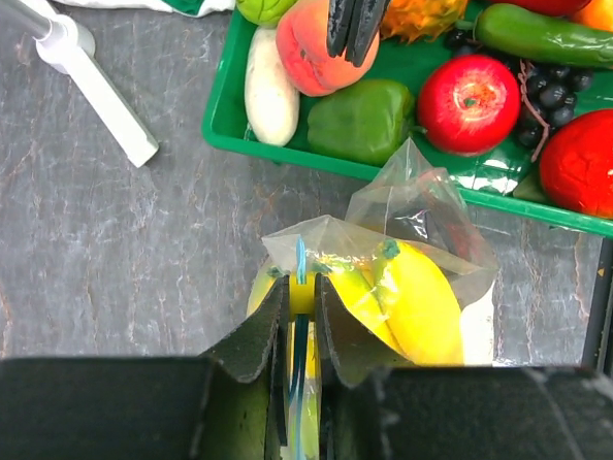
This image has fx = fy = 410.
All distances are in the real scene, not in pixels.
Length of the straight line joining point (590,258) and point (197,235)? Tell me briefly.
0.364 meters or so.
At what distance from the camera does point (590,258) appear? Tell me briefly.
About 0.337 meters from the camera.
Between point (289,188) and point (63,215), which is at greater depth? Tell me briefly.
Point (63,215) is the more distant one.
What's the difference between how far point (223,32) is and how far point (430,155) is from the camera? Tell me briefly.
Point (223,32) sits 0.069 meters further back.
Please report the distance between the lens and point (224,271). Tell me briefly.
Approximately 0.412 meters.
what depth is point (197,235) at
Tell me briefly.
I'd estimate 0.422 meters.
